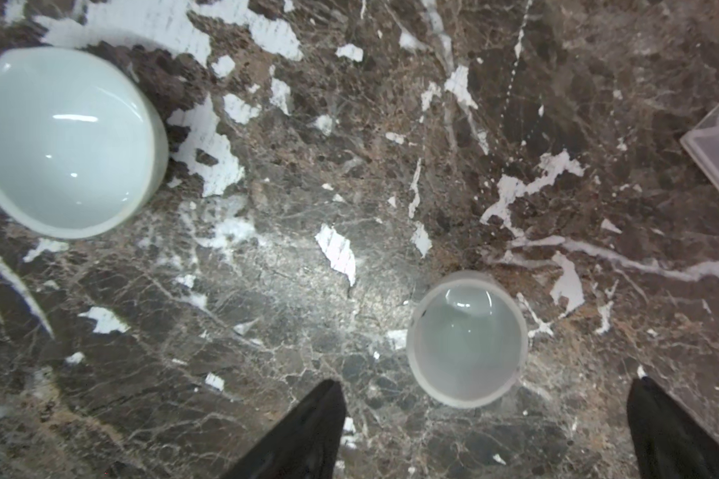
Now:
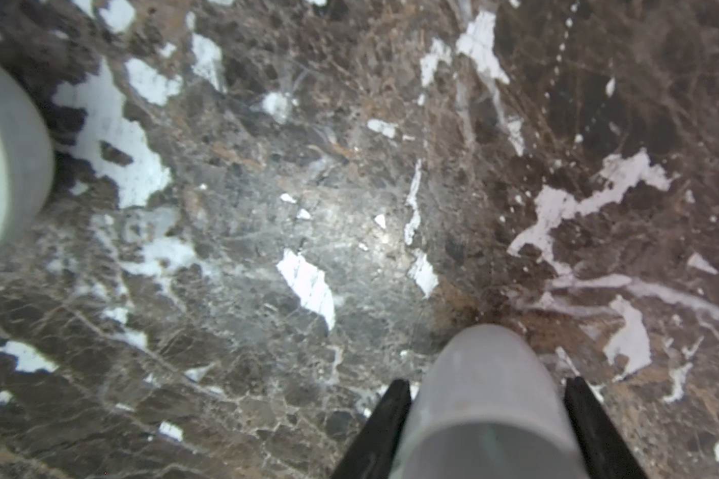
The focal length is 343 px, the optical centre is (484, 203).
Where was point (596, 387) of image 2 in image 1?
[547, 324]
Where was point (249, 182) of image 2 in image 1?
[300, 176]
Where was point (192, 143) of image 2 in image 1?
[263, 149]
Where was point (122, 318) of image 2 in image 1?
[190, 283]
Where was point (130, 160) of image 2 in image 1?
[216, 161]
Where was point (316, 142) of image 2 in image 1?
[350, 147]
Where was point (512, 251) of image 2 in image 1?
[483, 221]
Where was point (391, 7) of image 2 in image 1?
[403, 63]
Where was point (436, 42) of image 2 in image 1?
[431, 84]
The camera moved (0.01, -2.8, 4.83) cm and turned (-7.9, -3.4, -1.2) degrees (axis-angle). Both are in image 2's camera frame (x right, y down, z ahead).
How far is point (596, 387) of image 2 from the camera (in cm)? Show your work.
In image 1: (547, 324)
Lens distortion: small, but non-square pixels can throw off triangulation
Depth ≈ 11.8 cm
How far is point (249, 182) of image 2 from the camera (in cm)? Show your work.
In image 1: (300, 176)
Lens distortion: small
Without the rotation = (300, 176) rotated by (7.9, 3.4, 1.2) degrees = (323, 125)
Parallax in x = 323 − 249 = 74 px
Pixels from centre = 323 − 484 = -161 px
Depth = (focal length × move right − pixels from centre × move ahead) ÷ parallax = (343 × 0.01 − (-161) × 4.83) ÷ 74 = (3.43 − (-777.63)) ÷ 74 = 781.06 ÷ 74 = 10.6 cm
